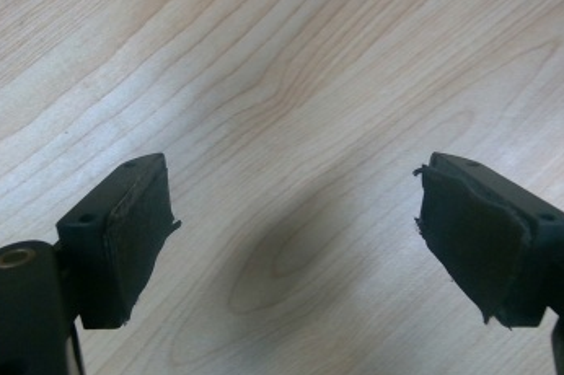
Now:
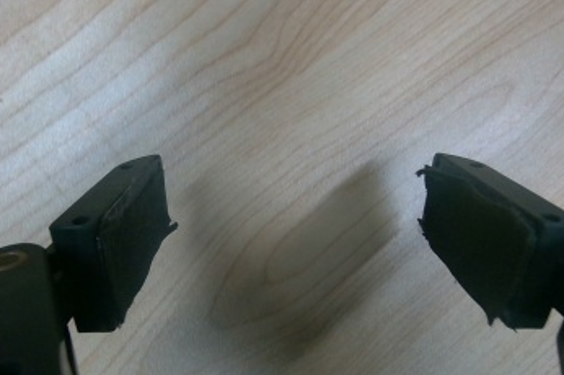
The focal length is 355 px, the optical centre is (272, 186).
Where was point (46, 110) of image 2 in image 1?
[100, 139]
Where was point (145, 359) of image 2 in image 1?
[176, 340]
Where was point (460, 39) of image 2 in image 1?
[429, 77]
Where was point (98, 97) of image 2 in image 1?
[140, 128]
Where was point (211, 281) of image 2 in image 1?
[229, 275]
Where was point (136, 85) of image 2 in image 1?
[169, 118]
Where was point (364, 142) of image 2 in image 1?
[352, 160]
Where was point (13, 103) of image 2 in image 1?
[75, 134]
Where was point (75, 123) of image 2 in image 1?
[122, 149]
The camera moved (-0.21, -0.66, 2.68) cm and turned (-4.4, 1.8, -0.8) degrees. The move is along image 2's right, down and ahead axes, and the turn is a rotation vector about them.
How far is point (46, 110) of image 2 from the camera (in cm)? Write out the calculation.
In image 1: (100, 139)
Lens distortion: small
Without the rotation = (100, 139) rotated by (4.4, -1.8, 0.8) degrees = (84, 107)
Disparity in x = 84 − 46 = 38 px
Pixels from centre = 84 − 272 = -188 px
Depth = (focal length × move right − pixels from centre × move ahead) ÷ disparity = (355 × (-0.21) − (-188) × 2.68) ÷ 38 = (-74.55 − (-503.84)) ÷ 38 = 429.29 ÷ 38 = 11.3 cm
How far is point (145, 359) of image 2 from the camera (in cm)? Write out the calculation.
In image 1: (176, 340)
Lens distortion: small
Without the rotation = (176, 340) rotated by (4.4, -1.8, 0.8) degrees = (165, 308)
Disparity in y = 308 − 359 = -51 px
Pixels from centre = 308 − 186 = 122 px
Depth = (focal length × move down − pixels from centre × move ahead) ÷ disparity = (355 × (-0.66) − 122 × 2.68) ÷ (-51) = (-234.3 − 326.96) ÷ (-51) = -561.26 ÷ (-51) = 11.0 cm
